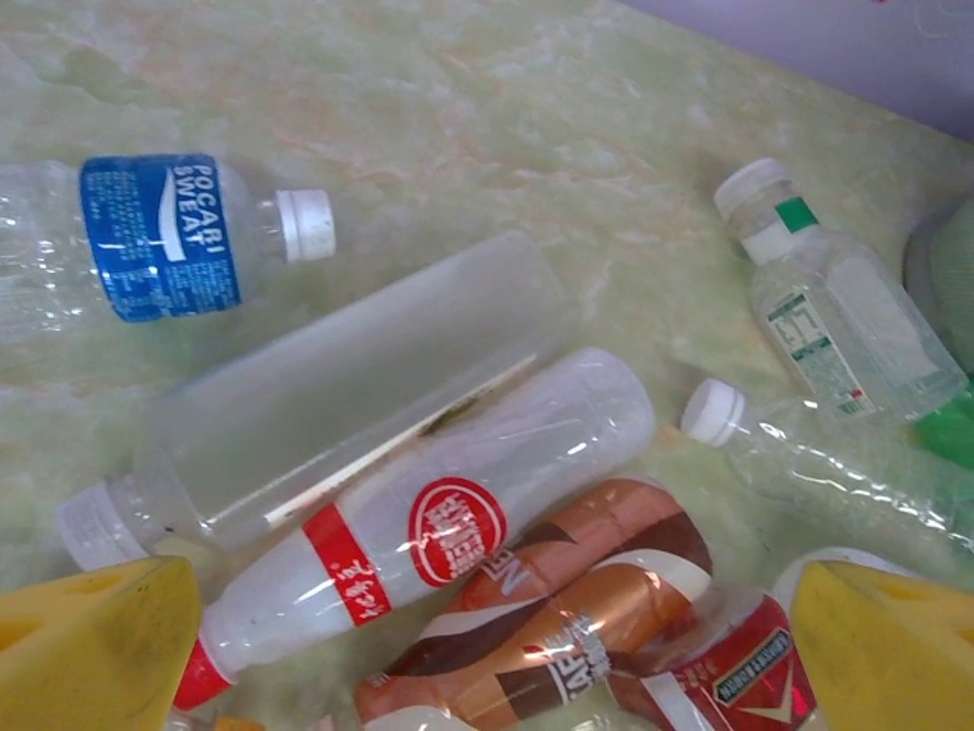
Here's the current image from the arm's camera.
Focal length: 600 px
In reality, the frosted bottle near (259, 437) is 0.058 meters wide.
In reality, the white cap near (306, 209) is 0.021 meters wide.
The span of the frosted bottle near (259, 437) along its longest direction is 0.202 meters.
